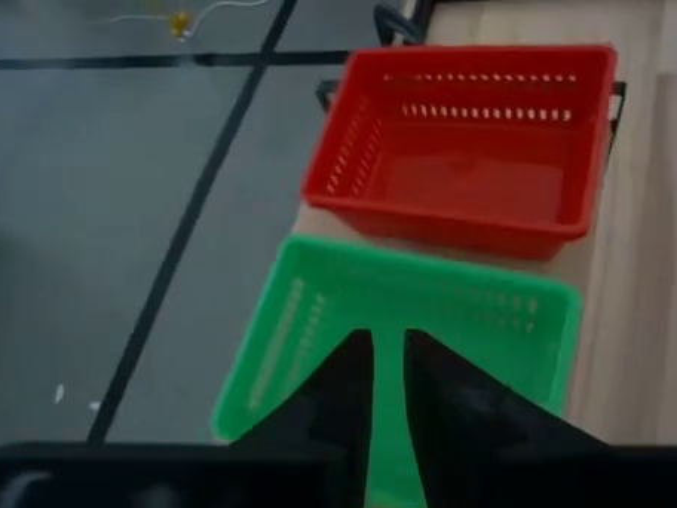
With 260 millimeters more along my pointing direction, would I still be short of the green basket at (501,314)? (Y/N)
N
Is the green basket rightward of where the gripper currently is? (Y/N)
Y
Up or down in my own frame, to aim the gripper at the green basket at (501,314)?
down
